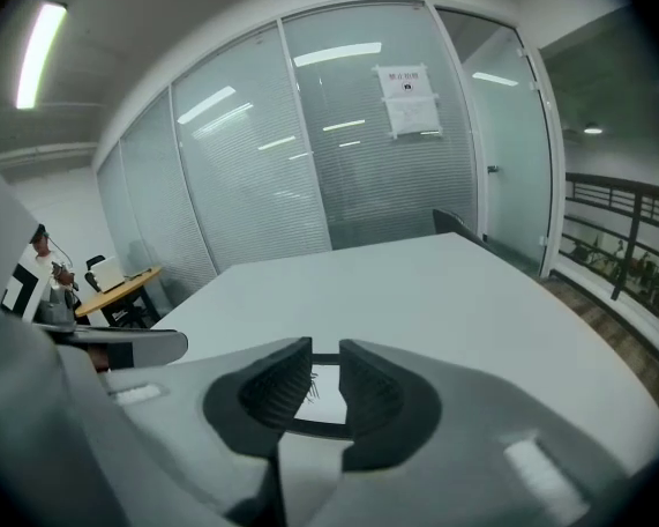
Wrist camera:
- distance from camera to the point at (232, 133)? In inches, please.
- 41.3 in
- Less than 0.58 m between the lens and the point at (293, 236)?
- no
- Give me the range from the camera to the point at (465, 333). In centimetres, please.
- 25.4 cm
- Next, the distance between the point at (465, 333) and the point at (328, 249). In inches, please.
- 44.9 in
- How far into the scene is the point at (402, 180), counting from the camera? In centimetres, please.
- 107.6 cm
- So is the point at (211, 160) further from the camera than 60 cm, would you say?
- yes
